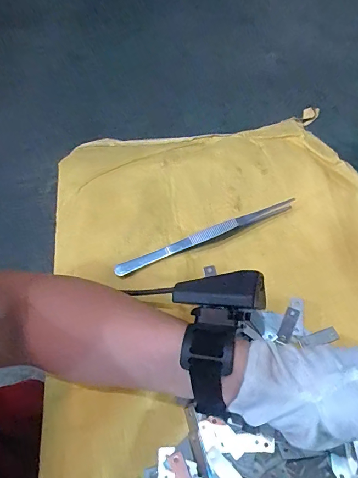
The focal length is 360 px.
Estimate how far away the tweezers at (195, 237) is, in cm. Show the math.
Opposite edges: (114, 273), (294, 200)
True size across the line of sight ~ 19.5 cm
Apparent size = sqrt((294 - 114)**2 + (273 - 200)**2) = 194 px
Distance from the camera = focal length * true size / apparent size = 360 * 19.5 / 194 = 36.2 cm
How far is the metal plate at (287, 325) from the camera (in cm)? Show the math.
Opposite edges: (294, 308), (281, 343)
True size across the line of sight ~ 3.4 cm
Apparent size = sqrt((294 - 281)**2 + (343 - 308)**2) = 37 px
Distance from the camera = focal length * true size / apparent size = 360 * 3.4 / 37 = 33.1 cm
